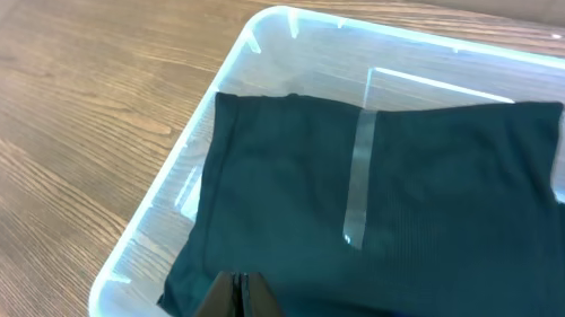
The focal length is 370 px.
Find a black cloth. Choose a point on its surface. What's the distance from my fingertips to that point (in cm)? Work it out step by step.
Where the fingertips would meet: at (236, 292), depth: about 9.5 cm
Black cloth: at (458, 262), depth: about 21.2 cm
Forward = object depth - fingertip depth = 21.2 - 9.5 = 11.7 cm
Right of the fingertips: about 12.9 cm
Down from the fingertips: about 2.6 cm
Total distance = sqrt(forward^2 + right^2 + down^2) = sqrt(11.7^2 + 12.9^2 + 2.6^2) = 17.6 cm
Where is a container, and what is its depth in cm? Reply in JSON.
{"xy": [374, 67], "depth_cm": 28.7}
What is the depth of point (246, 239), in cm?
24.7
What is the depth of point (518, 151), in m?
0.236
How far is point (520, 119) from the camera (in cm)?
23.9
